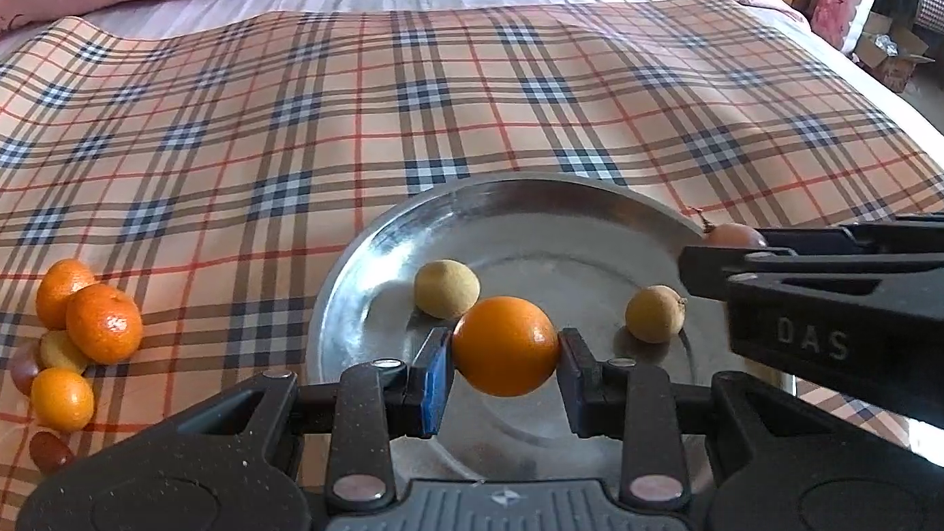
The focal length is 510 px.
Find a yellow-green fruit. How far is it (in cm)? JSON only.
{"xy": [445, 286], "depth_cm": 22.7}
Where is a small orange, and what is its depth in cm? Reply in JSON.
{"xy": [506, 345], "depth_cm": 13.7}
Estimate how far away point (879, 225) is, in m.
0.14
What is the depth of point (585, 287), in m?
0.26
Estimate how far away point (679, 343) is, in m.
0.24
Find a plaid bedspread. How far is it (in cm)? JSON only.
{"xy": [210, 169], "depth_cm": 31.3}
